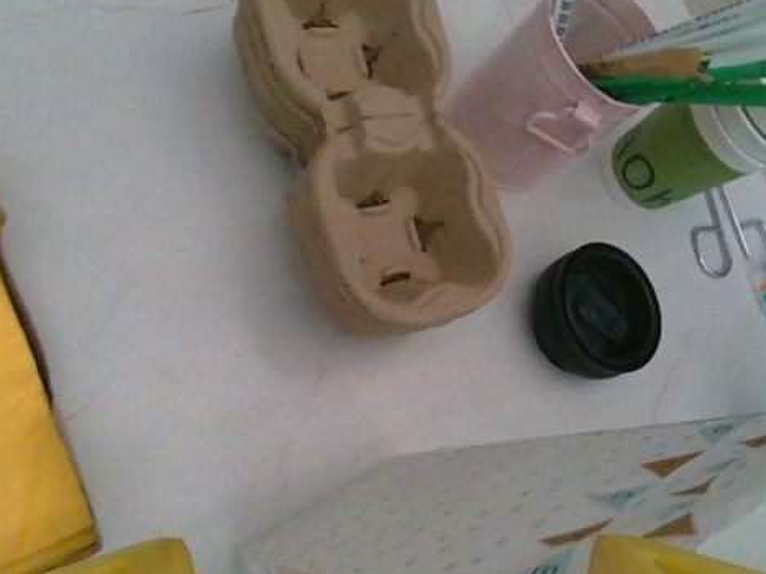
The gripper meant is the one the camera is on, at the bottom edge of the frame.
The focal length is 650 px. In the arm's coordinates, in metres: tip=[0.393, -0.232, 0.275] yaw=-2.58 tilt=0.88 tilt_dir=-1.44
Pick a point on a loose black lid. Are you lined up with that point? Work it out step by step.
Loose black lid: pixel (596, 312)
Going straight down, the gripper lands at: (158, 556)
Offset right in the picture ≈ 0.270 m
Offset up in the picture ≈ 0.155 m
Picture right, in the arm's axes = (cos(yaw), sin(yaw)) = (cos(-2.58), sin(-2.58)) = (-0.846, -0.533)
Picture up, in the arm's axes = (-sin(yaw), cos(yaw)) = (0.533, -0.846)
Move = offset right * picture right + offset up * picture up = 0.270 * (-0.846, -0.533) + 0.155 * (0.533, -0.846) = (-0.146, -0.275) m
Target = tip + move = (0.393, -0.232) + (-0.146, -0.275) = (0.247, -0.507) m
Length of the move = sqrt((-0.146)^2 + (-0.275)^2) = 0.311 m
Lined up (within 0.02 m)? 0.311 >= 0.02, so no
